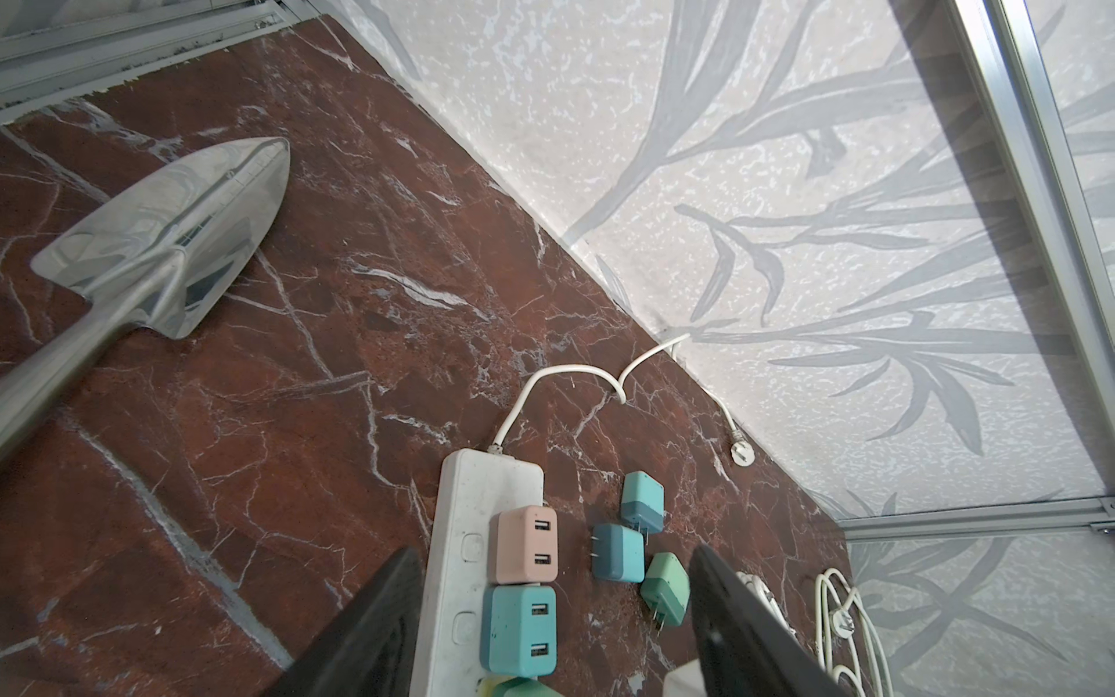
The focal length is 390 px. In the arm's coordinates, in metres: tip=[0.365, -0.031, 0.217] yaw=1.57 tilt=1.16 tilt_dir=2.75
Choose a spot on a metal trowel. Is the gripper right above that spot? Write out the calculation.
Metal trowel: pixel (164, 242)
Spot straight below the gripper: (324, 587)
Offset right in the picture ≈ -0.134 m
Offset up in the picture ≈ 0.159 m
Picture right, in the arm's axes = (cos(yaw), sin(yaw)) = (cos(1.57), sin(1.57)) = (0.001, 1.000)
Picture up, in the arm's axes = (-sin(yaw), cos(yaw)) = (-1.000, 0.001)
Move = offset right · picture right + offset up · picture up = -0.134 · (0.001, 1.000) + 0.159 · (-1.000, 0.001) = (-0.159, -0.134) m
New position = tip + move = (0.365, -0.031) + (-0.159, -0.134) = (0.206, -0.165) m
Distance to move = √((-0.159)² + (-0.134)²) = 0.208 m
Lined up (within 0.02 m)? 0.208 ≥ 0.02, so no
